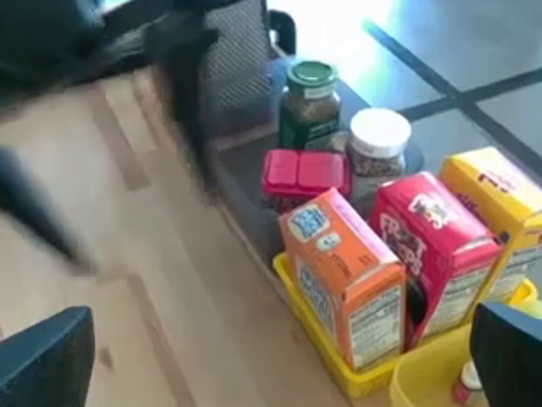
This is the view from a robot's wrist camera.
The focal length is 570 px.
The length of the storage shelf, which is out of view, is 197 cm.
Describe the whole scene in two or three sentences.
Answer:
Several colourful boxes stand in a yellow container on the right, with jars and a dark pink-lidded container behind them. A pale wooden surface fills the left side, with a blurry dark object above it. A darker surface with crossing lines is visible at the top right.
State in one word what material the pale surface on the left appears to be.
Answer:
Wood
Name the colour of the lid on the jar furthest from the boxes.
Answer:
Dark green
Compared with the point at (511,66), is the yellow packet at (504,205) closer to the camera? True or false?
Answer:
true
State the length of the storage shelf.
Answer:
197 cm
